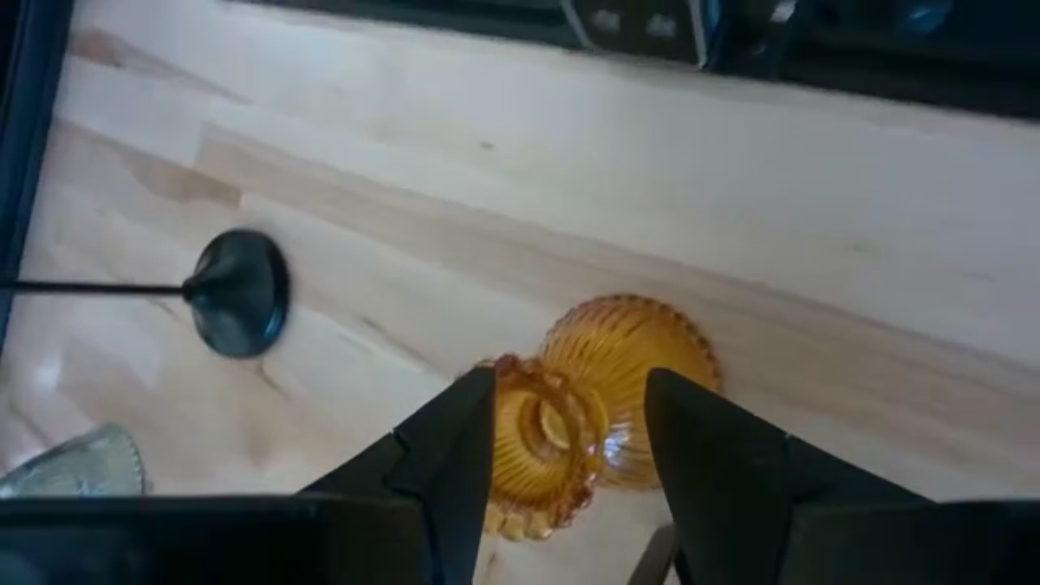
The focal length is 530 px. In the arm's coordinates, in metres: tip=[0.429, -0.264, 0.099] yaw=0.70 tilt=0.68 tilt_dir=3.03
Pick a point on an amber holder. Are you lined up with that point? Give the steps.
Amber holder: at (626, 351)
Where the gripper would land if it went straight down: (577, 388)
Gap right in the image ≈ -0.001 m
Gap up in the image ≈ 0.008 m
Image right, in the arm's axes = (cos(yaw), sin(yaw)) = (cos(0.70), sin(0.70)) = (0.765, 0.644)
Image up, in the arm's axes = (-sin(yaw), cos(yaw)) = (-0.644, 0.765)
Move = gap right × image right + gap up × image up = -0.001 × (0.765, 0.644) + 0.008 × (-0.644, 0.765) = (-0.006, 0.005) m
Goal = tip + move = (0.429, -0.264) + (-0.006, 0.005) = (0.423, -0.259) m
Length of the move = √((-0.006)² + 0.005²) = 0.008 m
Lined up (within 0.02 m)? 0.008 < 0.02, so yes
